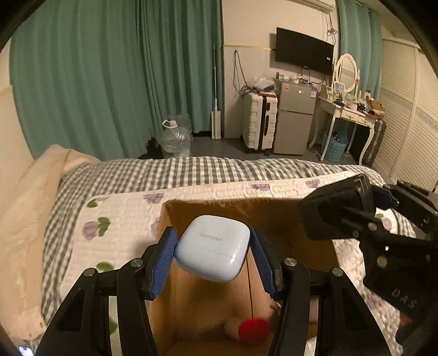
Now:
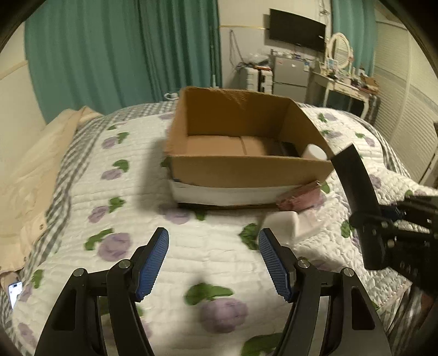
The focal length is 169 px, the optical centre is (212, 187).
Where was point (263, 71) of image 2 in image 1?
[268, 98]
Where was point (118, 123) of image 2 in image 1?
[99, 198]
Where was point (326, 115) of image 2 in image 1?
hidden
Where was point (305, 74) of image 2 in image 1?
[312, 100]
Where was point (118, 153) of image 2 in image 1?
[101, 252]
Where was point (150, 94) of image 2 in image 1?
[150, 119]
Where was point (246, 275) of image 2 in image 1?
out of view
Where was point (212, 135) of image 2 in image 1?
hidden
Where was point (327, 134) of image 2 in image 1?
hidden
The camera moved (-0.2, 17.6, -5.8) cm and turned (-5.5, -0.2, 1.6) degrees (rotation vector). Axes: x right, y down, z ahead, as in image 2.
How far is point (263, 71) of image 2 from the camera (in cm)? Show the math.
Same point in image 1: (268, 98)
Lens distortion: too large to triangulate
Depth by eye ≈ 130.5 cm
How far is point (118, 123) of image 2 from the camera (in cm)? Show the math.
Same point in image 1: (99, 198)
Lens distortion: too large to triangulate
Depth by eye ≈ 39.0 cm
